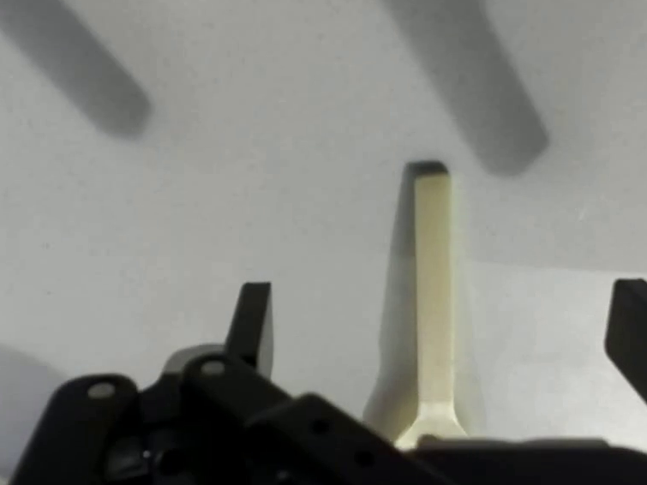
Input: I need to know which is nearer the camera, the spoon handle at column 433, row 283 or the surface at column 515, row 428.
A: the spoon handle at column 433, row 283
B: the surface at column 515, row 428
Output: A
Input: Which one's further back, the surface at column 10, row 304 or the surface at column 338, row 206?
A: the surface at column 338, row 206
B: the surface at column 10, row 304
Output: B
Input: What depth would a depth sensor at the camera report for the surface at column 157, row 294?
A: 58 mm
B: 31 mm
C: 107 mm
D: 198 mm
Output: D
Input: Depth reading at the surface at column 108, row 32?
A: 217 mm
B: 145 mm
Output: B
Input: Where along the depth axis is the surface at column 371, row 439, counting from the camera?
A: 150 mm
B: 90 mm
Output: B
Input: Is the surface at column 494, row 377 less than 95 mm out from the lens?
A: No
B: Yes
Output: A
